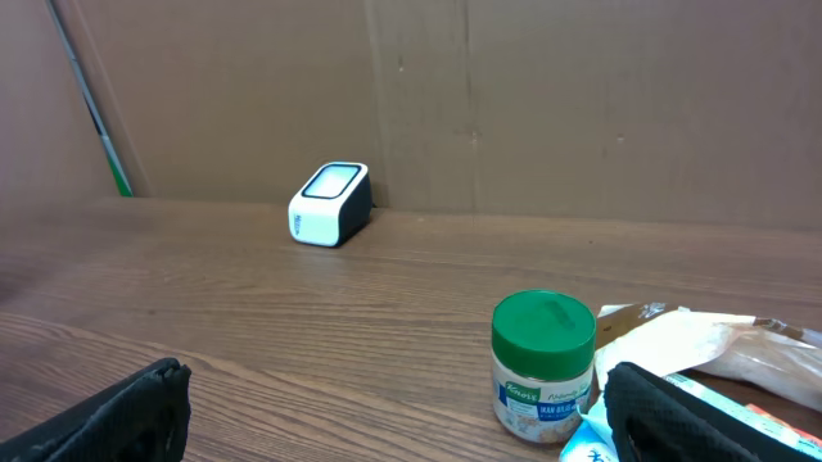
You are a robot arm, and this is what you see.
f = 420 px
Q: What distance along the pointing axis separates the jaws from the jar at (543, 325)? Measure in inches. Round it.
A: 6 inches.
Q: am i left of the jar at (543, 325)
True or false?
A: True.
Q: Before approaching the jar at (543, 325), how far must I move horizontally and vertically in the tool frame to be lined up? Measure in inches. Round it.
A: Right by 3 inches and down by 4 inches.
